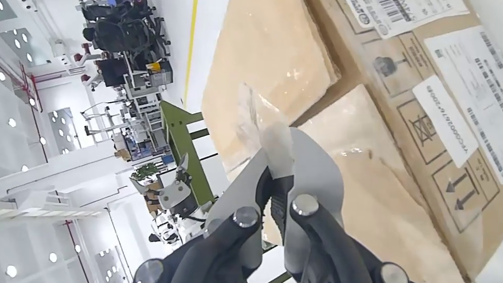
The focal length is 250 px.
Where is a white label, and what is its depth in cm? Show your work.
Location: (453, 130)
Opposite edges: (424, 81), (468, 157)
Size in the image = √((468 - 424)² + (157 - 81)²) = 88 px
Actual size ≈ 5.3 cm
Distance = focal length × actual size / size in the image = 250 × 5.3 / 88 = 15.1 cm
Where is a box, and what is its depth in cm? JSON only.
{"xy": [406, 35], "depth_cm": 15.0}
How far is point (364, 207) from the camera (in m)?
0.162
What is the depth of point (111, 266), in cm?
601.0
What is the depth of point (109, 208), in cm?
616.7
